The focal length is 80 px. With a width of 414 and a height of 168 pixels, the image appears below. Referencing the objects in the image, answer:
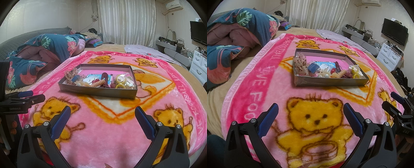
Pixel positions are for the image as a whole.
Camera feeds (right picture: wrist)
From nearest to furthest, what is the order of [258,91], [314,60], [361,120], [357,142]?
1. [361,120]
2. [357,142]
3. [258,91]
4. [314,60]

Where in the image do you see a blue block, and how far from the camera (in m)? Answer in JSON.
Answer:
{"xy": [312, 68], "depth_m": 0.255}

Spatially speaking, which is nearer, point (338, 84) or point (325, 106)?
point (325, 106)

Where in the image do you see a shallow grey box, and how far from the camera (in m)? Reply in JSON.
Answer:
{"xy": [327, 82], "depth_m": 0.243}

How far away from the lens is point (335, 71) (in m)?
0.299

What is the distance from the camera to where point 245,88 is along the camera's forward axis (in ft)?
0.639

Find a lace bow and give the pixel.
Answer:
[300, 63]

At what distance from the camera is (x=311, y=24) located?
2180 millimetres

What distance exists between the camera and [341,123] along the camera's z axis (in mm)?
164

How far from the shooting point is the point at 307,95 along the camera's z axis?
0.219 m

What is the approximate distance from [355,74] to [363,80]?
0.147 ft

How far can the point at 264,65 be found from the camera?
0.301 meters

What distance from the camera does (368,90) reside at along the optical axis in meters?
0.275

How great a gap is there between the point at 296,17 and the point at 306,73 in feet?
9.004

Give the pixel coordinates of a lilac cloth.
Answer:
[336, 35]

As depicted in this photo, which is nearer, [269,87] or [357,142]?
[357,142]

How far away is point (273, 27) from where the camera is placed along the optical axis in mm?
425

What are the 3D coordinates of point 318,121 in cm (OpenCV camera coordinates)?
(1.9, 8.9, 16.5)

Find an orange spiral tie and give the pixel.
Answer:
(341, 74)

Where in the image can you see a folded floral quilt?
[236, 38]

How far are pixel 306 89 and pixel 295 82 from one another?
39 mm

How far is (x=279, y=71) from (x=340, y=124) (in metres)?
0.263

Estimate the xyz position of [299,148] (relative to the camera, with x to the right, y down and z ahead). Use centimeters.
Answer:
(-2.1, 13.4, 12.0)
